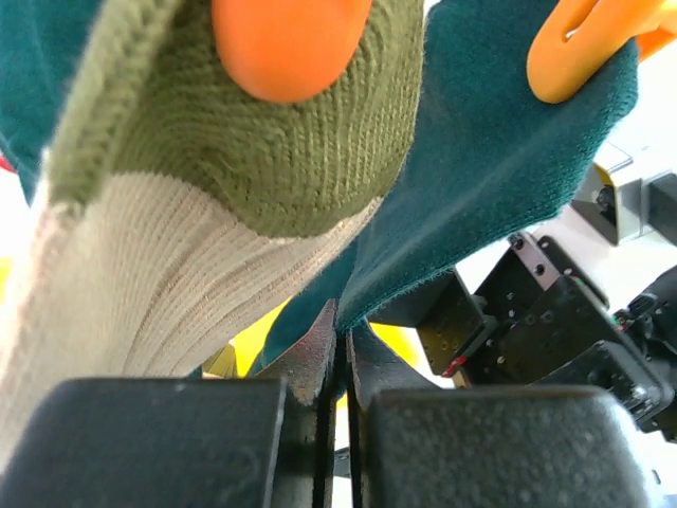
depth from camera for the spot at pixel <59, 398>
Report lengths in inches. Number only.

1.3

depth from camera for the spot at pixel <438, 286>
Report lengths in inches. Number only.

10.0

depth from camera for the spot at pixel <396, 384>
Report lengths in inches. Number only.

3.0

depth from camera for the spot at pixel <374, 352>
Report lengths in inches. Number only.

3.7

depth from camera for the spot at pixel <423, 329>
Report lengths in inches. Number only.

10.5

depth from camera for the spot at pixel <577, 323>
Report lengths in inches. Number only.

6.8

